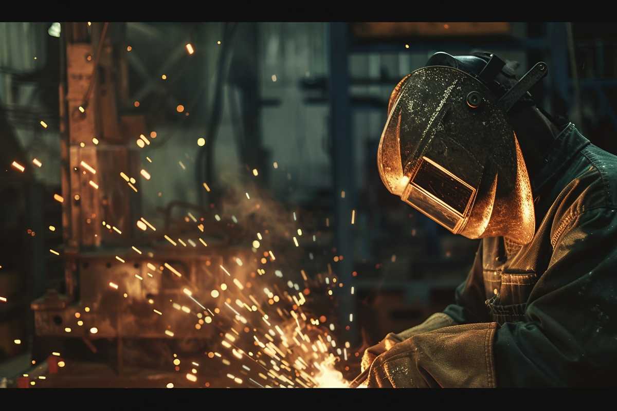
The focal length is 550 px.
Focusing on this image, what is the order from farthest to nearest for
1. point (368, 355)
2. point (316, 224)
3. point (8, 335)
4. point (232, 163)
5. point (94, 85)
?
point (232, 163) → point (316, 224) → point (8, 335) → point (94, 85) → point (368, 355)

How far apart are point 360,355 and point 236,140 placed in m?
4.67

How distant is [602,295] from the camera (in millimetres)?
1337

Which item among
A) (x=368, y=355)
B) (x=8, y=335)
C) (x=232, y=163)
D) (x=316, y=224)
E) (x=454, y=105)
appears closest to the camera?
(x=454, y=105)

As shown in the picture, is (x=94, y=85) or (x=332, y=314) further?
(x=332, y=314)

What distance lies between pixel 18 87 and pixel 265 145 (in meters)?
3.67

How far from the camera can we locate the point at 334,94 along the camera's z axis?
4918 millimetres

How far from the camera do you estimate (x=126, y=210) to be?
4.17 m

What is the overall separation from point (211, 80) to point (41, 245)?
347 cm

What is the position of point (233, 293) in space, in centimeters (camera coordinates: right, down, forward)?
(-58, 67, 426)

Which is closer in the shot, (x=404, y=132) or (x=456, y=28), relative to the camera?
(x=404, y=132)

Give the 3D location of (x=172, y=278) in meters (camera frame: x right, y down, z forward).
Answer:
(-0.94, 0.50, 3.81)

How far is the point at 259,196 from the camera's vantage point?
6.44m

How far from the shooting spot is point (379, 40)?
5.08 m

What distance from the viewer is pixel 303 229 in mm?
6477

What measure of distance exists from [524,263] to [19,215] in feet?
14.9

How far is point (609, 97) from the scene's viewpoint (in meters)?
4.97

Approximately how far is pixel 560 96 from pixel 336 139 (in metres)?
1.84

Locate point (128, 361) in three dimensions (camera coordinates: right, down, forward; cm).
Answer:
(-128, 111, 395)

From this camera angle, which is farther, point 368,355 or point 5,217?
point 5,217

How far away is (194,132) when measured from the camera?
26.4 ft

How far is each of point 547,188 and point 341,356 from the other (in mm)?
3407

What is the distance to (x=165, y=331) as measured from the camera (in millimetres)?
3826
